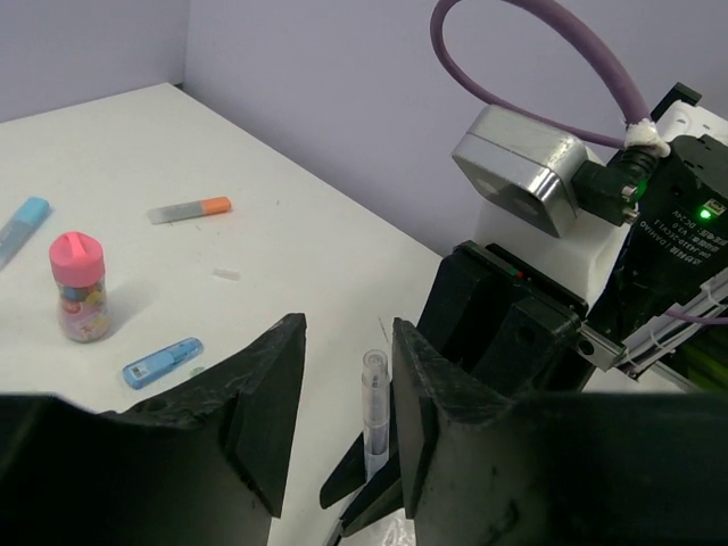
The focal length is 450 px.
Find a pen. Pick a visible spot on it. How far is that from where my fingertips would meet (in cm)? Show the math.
Where the fingertips would meet: pixel (345, 327), depth ≈ 14.9 cm
Pen: pixel (160, 363), depth ≈ 46.7 cm
Ahead = object depth - fingertip depth = 46.7 - 14.9 = 31.8 cm
Right of the fingertips ≈ -20.7 cm
Down from the fingertips ≈ 7.4 cm
Total distance = √(ahead² + right² + down²) = √(31.8² + (-20.7)² + 7.4²) = 38.7 cm
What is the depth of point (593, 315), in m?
0.213
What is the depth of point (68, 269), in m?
0.387
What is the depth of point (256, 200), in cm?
72.0
